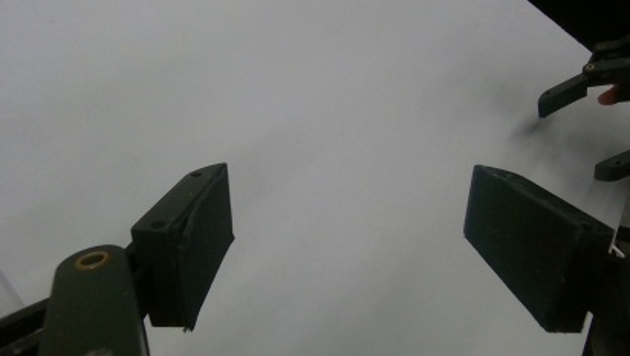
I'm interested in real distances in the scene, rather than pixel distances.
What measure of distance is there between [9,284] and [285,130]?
0.173 m

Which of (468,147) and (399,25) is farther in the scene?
(399,25)

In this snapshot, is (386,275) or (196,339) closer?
(196,339)

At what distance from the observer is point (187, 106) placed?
0.739ft

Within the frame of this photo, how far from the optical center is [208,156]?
0.215 m

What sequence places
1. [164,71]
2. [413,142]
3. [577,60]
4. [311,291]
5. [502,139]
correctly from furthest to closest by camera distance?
[577,60]
[502,139]
[413,142]
[164,71]
[311,291]

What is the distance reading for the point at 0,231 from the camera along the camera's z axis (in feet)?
0.551

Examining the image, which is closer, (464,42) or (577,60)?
(464,42)

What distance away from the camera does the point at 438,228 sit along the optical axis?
0.243 m

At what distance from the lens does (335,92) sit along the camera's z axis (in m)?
0.268

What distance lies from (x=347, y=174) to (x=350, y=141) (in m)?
0.029

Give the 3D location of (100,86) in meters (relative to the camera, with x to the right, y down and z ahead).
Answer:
(-0.139, -0.059, 0.214)

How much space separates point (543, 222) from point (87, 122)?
0.767 ft

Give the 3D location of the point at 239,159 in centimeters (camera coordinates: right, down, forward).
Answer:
(-5.0, -1.2, 21.9)

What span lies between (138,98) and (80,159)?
0.174ft

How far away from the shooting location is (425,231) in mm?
239

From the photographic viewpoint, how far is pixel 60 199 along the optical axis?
7.13 inches

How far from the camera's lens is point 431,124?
0.285 m

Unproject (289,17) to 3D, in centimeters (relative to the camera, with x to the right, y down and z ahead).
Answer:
(-2.2, -13.9, 28.8)

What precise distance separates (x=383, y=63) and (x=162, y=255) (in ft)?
0.911

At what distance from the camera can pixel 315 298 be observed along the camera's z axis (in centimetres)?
19.7

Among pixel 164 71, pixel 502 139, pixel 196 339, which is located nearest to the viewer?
pixel 196 339

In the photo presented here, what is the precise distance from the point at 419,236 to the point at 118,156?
0.668 feet
